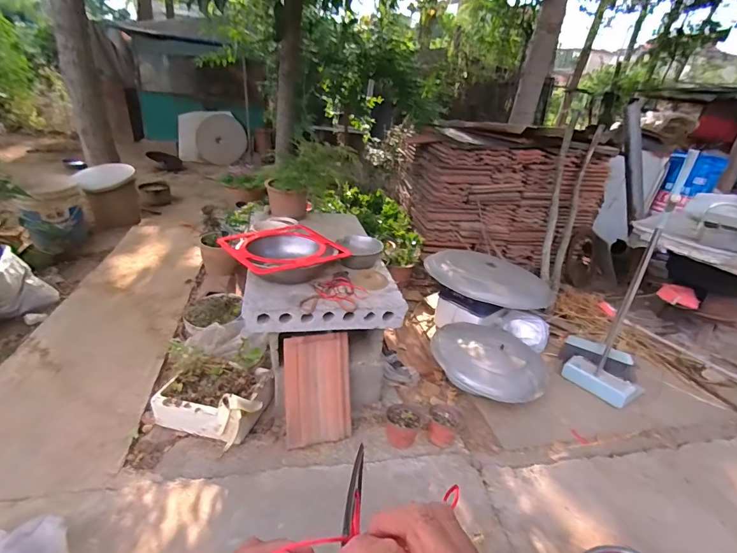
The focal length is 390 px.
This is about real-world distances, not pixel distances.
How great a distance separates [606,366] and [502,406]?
50.0 cm

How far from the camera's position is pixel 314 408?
1.225 meters

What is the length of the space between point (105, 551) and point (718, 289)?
2703 mm

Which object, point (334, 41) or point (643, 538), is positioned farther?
point (334, 41)

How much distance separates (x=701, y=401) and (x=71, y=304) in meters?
2.745

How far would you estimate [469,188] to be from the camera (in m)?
2.406

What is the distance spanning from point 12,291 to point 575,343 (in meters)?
2.487

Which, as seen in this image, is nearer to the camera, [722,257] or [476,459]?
[476,459]

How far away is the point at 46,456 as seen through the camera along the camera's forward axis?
107.1 cm

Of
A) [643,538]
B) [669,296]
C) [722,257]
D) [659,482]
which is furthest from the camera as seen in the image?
[669,296]

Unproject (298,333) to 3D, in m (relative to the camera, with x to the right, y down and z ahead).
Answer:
(-0.212, 0.172, 1.167)

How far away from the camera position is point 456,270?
1769mm

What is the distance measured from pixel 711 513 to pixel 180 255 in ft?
8.295

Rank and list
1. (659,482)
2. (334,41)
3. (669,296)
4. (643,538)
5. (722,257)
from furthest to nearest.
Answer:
(334,41)
(669,296)
(722,257)
(659,482)
(643,538)

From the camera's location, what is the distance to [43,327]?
162.3cm

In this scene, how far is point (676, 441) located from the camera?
139.0 centimetres

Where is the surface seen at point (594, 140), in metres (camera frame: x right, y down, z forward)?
(1.409, -0.847, 2.399)

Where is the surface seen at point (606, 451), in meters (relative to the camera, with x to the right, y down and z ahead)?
(0.812, 0.598, 1.317)

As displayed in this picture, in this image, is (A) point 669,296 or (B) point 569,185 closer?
(A) point 669,296

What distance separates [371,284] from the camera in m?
1.283

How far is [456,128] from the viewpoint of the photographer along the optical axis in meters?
2.483

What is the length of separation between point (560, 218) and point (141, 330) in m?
2.456

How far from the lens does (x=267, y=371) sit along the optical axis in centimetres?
132.8
